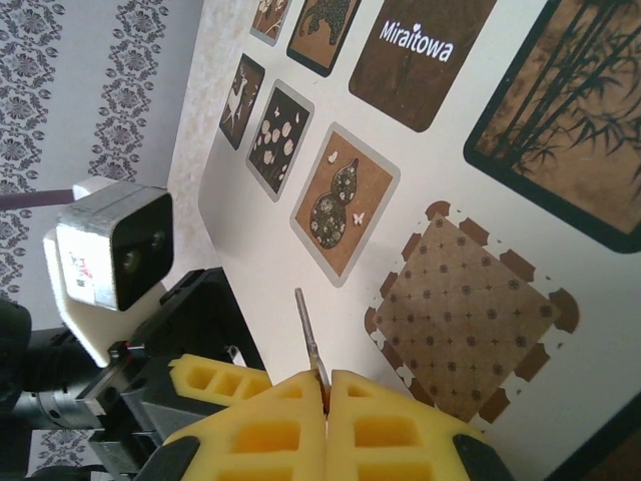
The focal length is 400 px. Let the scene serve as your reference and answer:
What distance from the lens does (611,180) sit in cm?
6.0

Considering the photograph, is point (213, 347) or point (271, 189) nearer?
point (271, 189)

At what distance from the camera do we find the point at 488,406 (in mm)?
71

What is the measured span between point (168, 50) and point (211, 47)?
0.169 metres

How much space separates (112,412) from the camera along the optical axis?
0.162 meters

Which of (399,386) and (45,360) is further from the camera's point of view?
(45,360)

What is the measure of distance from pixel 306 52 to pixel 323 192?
56mm

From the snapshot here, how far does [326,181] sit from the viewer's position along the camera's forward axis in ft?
0.404

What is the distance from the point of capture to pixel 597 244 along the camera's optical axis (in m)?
0.061

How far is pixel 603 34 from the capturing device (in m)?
0.063

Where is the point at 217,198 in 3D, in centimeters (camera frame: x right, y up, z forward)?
(-5.2, 2.3, 19.8)

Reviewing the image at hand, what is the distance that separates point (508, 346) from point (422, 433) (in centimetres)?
2.2

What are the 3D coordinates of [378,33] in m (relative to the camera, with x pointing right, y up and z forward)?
(0.016, 0.060, 0.110)

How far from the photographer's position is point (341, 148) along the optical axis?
4.67 inches

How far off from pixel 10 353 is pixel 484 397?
21.3 cm

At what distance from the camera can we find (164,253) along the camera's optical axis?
18.0cm

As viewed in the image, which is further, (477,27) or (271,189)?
(271,189)
